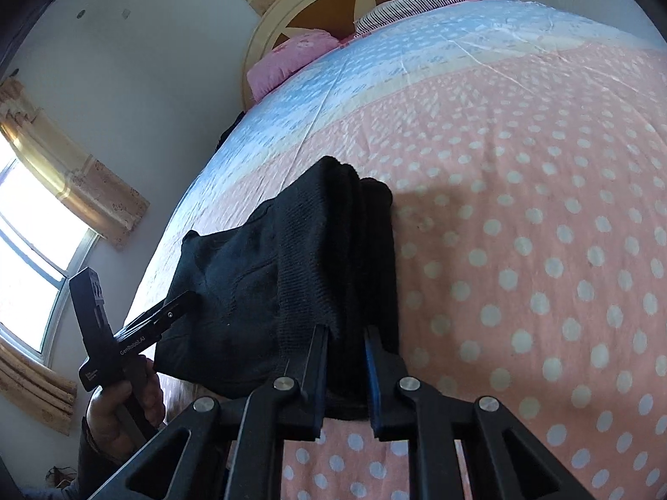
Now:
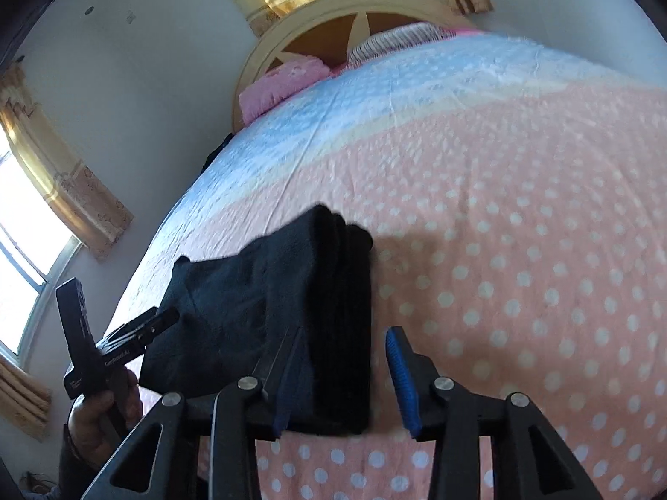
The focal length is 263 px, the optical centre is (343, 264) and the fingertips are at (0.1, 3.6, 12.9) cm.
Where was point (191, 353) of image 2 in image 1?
[202, 332]
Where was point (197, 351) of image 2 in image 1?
[207, 330]
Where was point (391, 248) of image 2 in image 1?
[412, 204]
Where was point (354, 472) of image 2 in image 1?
[373, 461]
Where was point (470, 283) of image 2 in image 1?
[504, 238]
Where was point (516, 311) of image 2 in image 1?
[559, 271]
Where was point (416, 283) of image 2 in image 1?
[442, 241]
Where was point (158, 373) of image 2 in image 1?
[170, 355]
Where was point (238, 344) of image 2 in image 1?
[250, 318]
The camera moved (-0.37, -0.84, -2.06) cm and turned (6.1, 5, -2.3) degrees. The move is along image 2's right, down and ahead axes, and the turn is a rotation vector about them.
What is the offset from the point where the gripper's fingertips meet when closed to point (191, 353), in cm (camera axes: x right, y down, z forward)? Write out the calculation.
Same point in image 1: (202, 332)
Lens distortion: too large to triangulate
Depth by eye ≈ 19.1 cm
Right of the camera ≈ -13.2 cm
Down from the camera ≈ 7.7 cm
From the fingertips = (right, down, depth) − fingertips = (-13.2, 7.7, 19.1) − (0.1, 3.6, 12.9) = (-13.3, 4.1, 6.2) cm
Between the fingers? no
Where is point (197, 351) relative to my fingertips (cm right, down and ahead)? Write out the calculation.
Same point in image 1: (207, 330)
Lens distortion: too large to triangulate
Depth by eye ≈ 18.9 cm
Right of the camera ≈ -12.4 cm
Down from the camera ≈ 7.4 cm
From the fingertips = (right, down, depth) − fingertips = (-12.4, 7.4, 18.9) − (0.1, 3.6, 12.9) = (-12.5, 3.8, 6.0) cm
Between the fingers? no
